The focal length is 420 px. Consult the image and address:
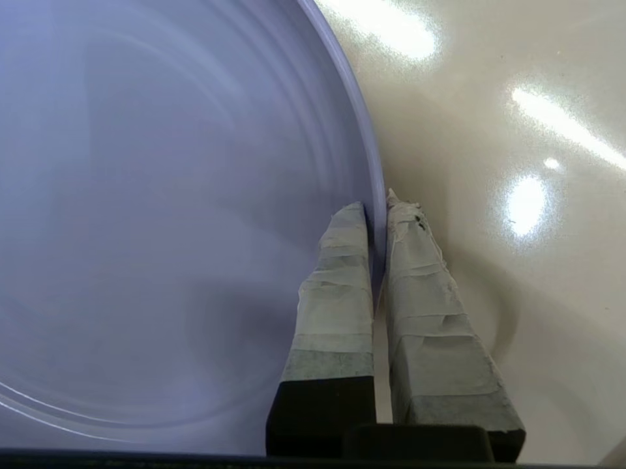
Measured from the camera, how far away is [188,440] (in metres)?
0.170

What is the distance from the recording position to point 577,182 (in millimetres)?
127

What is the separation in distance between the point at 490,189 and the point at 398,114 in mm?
38

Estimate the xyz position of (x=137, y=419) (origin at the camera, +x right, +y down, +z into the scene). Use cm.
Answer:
(-6.9, 7.4, 17.2)

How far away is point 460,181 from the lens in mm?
132

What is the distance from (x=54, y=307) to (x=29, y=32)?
0.095 meters

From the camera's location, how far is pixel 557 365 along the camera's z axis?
5.84 inches

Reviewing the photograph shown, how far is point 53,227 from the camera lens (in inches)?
6.17

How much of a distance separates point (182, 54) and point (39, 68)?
4.8 cm

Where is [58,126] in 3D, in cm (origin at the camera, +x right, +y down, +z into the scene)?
(-8.5, -3.6, 14.6)

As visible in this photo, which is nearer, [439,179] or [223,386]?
[439,179]

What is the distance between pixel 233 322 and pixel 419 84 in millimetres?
103

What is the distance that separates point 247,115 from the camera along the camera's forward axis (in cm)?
13.6

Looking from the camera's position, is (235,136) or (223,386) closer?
(235,136)

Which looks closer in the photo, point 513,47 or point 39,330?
point 513,47

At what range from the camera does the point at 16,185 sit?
15.4 cm

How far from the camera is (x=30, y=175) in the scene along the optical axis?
0.500ft

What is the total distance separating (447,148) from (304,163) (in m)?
0.045

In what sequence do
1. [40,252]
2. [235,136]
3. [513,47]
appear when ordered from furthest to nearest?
[40,252] → [235,136] → [513,47]

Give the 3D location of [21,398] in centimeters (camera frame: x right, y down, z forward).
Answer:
(-11.5, 6.5, 17.3)

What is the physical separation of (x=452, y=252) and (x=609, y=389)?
0.081 m

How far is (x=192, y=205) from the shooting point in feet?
0.483

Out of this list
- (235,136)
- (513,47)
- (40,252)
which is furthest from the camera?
(40,252)
